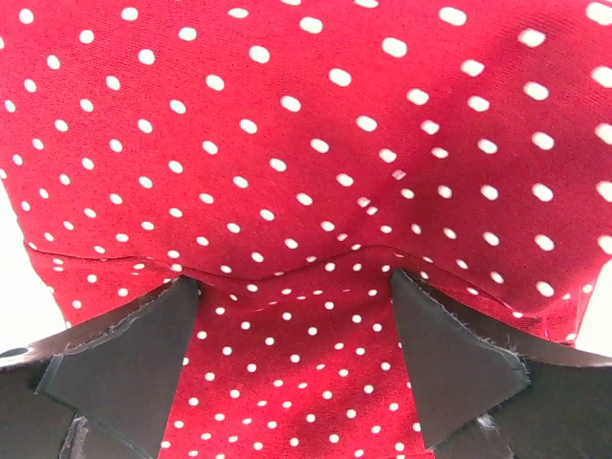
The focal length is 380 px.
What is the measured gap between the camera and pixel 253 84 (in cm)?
10.4

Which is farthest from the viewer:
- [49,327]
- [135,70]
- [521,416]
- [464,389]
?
[49,327]

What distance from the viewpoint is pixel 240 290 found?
5.11 inches

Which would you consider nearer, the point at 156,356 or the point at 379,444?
the point at 156,356

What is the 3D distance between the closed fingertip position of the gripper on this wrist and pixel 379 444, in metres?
0.07

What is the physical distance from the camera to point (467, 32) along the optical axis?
93 millimetres

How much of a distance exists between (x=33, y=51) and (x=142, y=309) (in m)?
0.08

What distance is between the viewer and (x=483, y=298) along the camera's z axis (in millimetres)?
126

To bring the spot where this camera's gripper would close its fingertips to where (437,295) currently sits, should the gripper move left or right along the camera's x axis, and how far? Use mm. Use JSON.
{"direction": "right", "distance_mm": 44}

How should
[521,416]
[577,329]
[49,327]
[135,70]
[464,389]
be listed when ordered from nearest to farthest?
[521,416] → [464,389] → [135,70] → [577,329] → [49,327]

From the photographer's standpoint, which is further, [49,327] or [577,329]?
[49,327]

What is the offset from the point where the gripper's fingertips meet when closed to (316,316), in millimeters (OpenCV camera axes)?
(8, 12, -9)

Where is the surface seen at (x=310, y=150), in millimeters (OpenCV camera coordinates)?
(1, -23, 108)

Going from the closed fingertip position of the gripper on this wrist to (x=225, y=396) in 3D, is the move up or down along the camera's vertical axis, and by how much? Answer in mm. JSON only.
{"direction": "down", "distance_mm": 45}

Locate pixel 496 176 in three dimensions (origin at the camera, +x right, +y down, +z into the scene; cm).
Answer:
(5.3, -1.6, 10.5)

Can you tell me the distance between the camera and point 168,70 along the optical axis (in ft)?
0.34

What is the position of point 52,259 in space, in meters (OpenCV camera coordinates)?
(-0.092, 0.010, 0.135)

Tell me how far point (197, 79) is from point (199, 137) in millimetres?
16

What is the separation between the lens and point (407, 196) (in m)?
0.12

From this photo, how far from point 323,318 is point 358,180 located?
5.6cm

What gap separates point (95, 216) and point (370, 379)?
0.378 feet

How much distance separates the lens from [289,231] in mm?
117

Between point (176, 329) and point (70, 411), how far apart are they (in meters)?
0.06

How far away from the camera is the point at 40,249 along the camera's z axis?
13.4 centimetres

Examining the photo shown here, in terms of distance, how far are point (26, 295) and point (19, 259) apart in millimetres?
19

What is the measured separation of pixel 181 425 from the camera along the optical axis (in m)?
0.15

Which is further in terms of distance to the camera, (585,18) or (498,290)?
(498,290)
